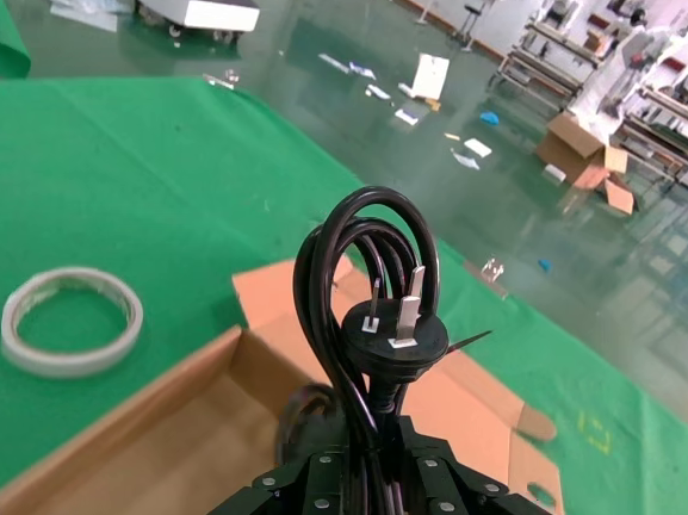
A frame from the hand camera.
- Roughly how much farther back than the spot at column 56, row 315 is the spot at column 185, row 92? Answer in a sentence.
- Seen from the camera, the spot at column 185, row 92 lies further off than the spot at column 56, row 315 by about 35.1 centimetres.
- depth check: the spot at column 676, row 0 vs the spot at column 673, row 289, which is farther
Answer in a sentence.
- Comparing how far the spot at column 676, row 0 and the spot at column 673, row 289 are from the camera, the farther is the spot at column 676, row 0.
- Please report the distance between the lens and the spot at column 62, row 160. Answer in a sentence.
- Looking through the camera, the spot at column 62, row 160 is about 47.4 centimetres away.
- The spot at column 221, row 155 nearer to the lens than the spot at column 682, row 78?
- Yes.
